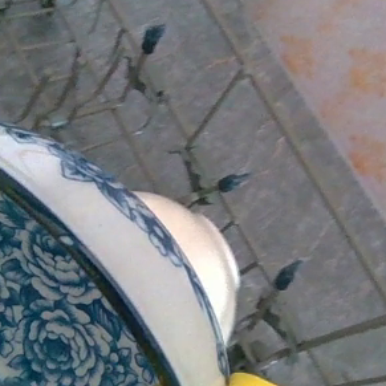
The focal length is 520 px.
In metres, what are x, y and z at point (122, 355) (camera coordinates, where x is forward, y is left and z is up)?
(0.119, 0.016, -0.038)

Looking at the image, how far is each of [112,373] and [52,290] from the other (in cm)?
2.4

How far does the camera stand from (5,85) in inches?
15.94

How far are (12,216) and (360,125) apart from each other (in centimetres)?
50.0

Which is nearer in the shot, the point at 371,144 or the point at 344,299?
the point at 344,299

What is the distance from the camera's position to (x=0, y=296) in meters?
0.127

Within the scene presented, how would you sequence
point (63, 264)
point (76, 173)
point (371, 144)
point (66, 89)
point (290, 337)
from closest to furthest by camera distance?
point (76, 173), point (63, 264), point (290, 337), point (66, 89), point (371, 144)

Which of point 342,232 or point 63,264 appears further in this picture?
point 342,232

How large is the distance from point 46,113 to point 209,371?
35.7cm

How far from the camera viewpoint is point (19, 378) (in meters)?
0.129

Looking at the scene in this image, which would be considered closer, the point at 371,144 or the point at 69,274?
the point at 69,274

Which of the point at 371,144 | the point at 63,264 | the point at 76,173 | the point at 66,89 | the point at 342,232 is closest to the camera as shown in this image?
the point at 76,173

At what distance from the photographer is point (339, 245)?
0.457 metres

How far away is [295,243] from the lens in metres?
0.440

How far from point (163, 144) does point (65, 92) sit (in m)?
0.088

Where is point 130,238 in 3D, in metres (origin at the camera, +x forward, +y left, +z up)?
(0.074, 0.009, -0.006)

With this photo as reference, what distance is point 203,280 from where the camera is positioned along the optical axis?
0.239 meters

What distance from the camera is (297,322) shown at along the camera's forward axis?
405 mm

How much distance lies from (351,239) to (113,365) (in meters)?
0.378

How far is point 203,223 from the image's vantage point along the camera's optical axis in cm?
27.4

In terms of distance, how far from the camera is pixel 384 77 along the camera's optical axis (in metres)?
0.516

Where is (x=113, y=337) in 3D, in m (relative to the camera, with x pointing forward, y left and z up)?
(0.119, 0.018, -0.033)

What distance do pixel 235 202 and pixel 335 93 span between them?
0.715 feet
